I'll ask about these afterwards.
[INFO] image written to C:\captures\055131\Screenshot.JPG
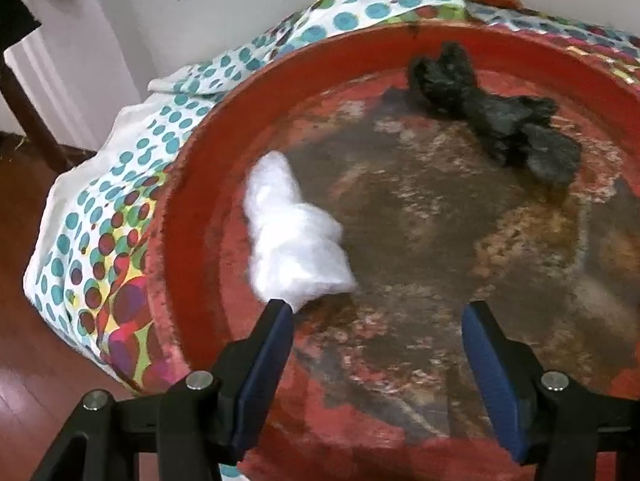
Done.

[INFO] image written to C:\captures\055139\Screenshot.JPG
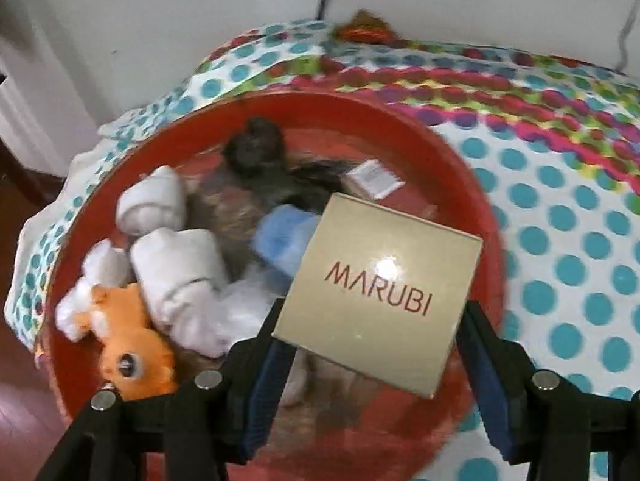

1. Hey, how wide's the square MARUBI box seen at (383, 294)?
roughly 1.7in
